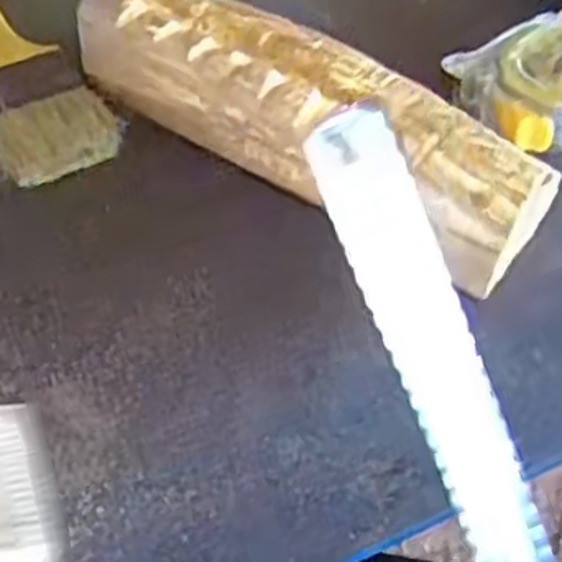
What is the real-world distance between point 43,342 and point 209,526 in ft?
0.31

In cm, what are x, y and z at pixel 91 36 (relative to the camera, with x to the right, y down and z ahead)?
(-7.9, -10.1, 40.7)

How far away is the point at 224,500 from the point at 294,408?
0.146 ft

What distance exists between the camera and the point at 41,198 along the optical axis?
398 millimetres

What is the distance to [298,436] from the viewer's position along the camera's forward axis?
0.34 meters

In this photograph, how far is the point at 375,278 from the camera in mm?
251

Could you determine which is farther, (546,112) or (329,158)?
(546,112)

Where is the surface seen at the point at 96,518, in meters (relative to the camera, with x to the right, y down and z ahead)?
(-0.061, 0.078, 0.314)

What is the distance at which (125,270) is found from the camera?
381mm

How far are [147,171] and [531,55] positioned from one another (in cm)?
17.2

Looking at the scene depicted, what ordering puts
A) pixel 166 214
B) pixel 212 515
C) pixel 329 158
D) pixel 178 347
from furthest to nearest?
1. pixel 166 214
2. pixel 178 347
3. pixel 212 515
4. pixel 329 158

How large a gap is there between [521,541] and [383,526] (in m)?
0.07

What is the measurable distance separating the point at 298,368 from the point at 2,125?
160 millimetres

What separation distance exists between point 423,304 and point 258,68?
168 millimetres

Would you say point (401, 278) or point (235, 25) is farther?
point (235, 25)

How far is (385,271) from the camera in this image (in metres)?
0.25

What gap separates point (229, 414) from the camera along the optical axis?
0.34 metres

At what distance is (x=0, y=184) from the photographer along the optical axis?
397 mm

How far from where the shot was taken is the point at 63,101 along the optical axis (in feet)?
1.36

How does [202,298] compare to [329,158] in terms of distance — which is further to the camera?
[202,298]

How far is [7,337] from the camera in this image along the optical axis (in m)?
0.35

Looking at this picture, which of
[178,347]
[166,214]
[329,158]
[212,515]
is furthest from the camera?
[166,214]

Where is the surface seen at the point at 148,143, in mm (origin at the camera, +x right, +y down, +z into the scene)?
(-57, -59, 421)
